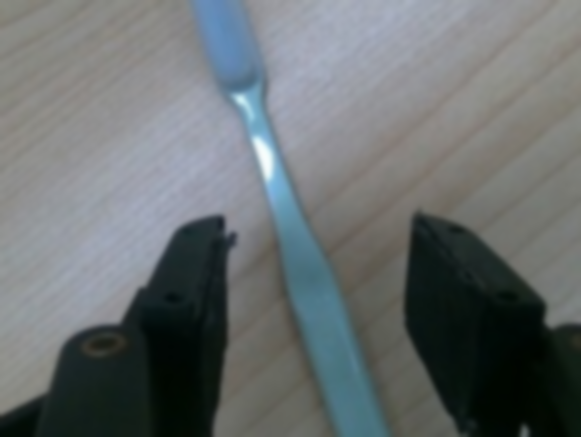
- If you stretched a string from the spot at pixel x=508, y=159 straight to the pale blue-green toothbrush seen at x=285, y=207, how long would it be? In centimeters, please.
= 5.6
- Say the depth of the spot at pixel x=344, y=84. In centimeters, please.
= 13.1
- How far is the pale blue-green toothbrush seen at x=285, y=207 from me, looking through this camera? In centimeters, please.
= 13.0
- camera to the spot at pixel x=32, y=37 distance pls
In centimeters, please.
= 13.4
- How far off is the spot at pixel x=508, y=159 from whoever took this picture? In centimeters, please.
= 12.9
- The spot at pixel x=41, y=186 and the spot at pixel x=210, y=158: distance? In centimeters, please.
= 4.7
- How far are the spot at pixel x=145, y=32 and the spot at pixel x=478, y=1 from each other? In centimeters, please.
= 8.3
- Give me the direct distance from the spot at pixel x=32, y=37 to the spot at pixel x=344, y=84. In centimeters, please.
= 8.4
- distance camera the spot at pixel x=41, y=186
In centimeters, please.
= 13.7
